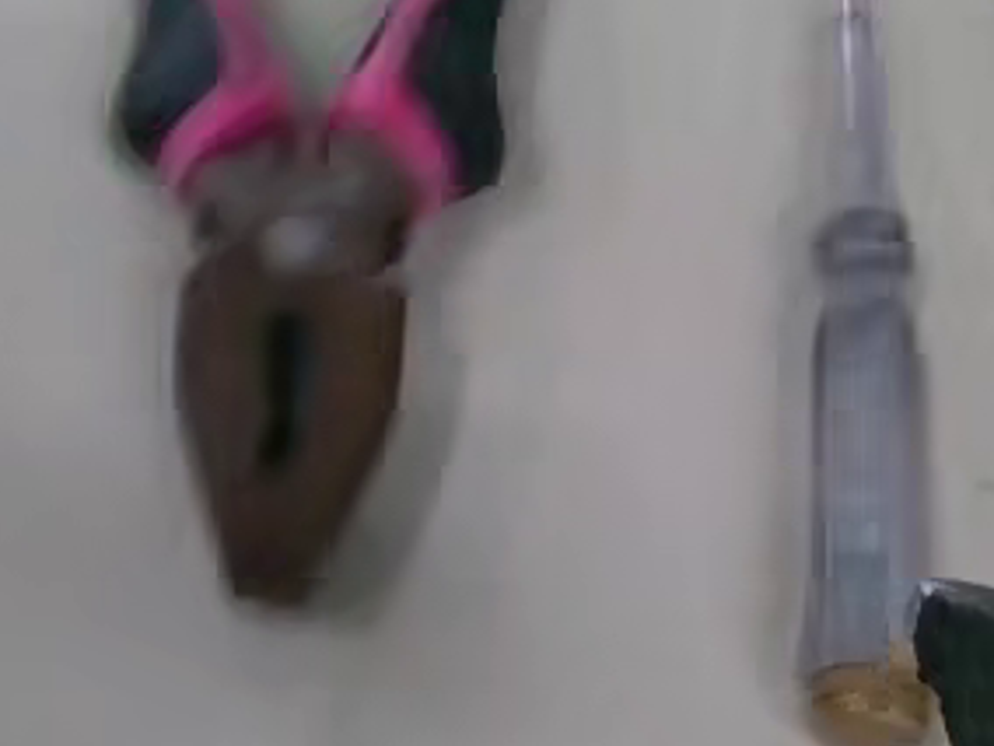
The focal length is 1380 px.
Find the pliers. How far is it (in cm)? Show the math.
Pixel: (309, 204)
Endpoints: (118, 126), (506, 152)
Apparent span = √((506 - 118)² + (152 - 126)²) = 389 px
Real span ≈ 4.9 cm
Depth = focal length × real span / apparent span = 1380 × 4.9 / 389 = 17.4 cm
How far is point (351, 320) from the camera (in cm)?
15.7
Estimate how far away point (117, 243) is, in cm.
17.4
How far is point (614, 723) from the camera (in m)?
0.149
